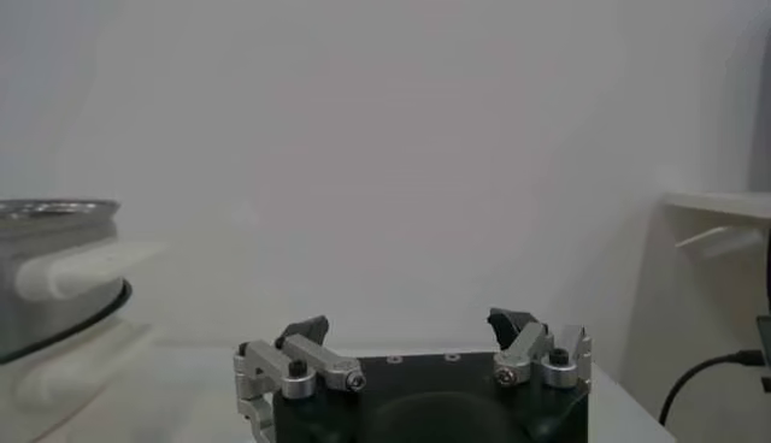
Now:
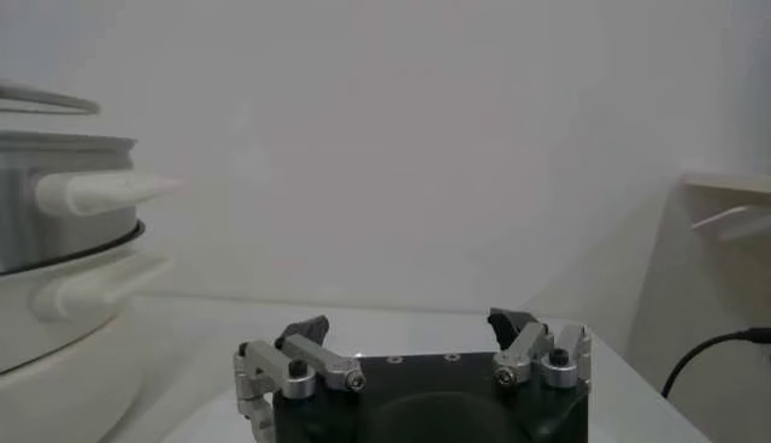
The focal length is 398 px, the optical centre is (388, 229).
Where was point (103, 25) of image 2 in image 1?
[81, 79]
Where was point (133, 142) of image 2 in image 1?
[115, 208]
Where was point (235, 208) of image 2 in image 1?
[223, 253]
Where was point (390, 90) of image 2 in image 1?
[372, 129]
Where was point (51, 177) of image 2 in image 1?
[32, 263]
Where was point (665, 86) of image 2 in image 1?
[639, 111]
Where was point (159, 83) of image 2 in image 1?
[141, 133]
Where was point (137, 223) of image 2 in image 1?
[123, 286]
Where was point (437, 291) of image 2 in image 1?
[431, 323]
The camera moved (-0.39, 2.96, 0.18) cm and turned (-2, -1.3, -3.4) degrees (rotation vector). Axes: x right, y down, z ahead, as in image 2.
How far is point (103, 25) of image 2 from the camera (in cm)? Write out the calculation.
Match in image 1: (81, 79)
Lens distortion: small
Corrected for the turn = (81, 79) rotated by (2, 1.3, 3.4) degrees = (101, 48)
Parallax in y = 48 − 25 = 23 px
Pixels from centre = 48 − 229 = -181 px
Depth = (focal length × move down − pixels from centre × move ahead) ÷ parallax = (398 × 2.96 − (-181) × 0.18) ÷ 23 = (1178.08 − (-32.58)) ÷ 23 = 1210.66 ÷ 23 = 52.6 cm
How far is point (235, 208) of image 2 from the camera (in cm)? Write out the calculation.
Match in image 1: (223, 253)
Lens distortion: small
Corrected for the turn = (223, 253) rotated by (2, 1.3, 3.4) degrees = (233, 229)
Parallax in y = 229 − 208 = 21 px
Pixels from centre = 229 − 229 = 0 px
Depth = (focal length × move down − pixels from centre × move ahead) ÷ parallax = (398 × 2.96 − 0 × 0.18) ÷ 21 = (1178.08 − 0) ÷ 21 = 1178.08 ÷ 21 = 56.1 cm
